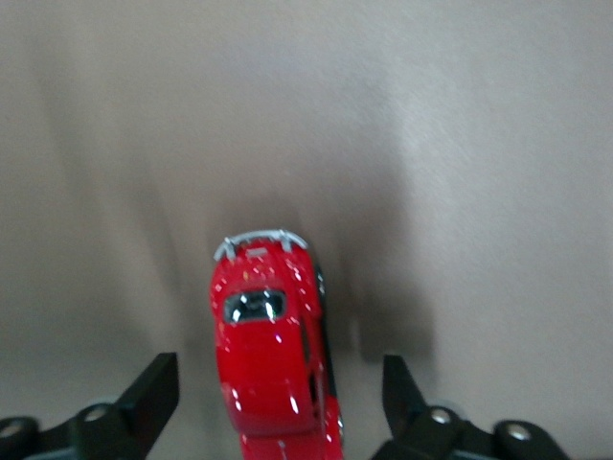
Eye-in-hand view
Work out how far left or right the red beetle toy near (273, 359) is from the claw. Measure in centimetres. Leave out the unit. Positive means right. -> -0.2
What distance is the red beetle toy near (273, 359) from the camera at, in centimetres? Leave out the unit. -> 12.8
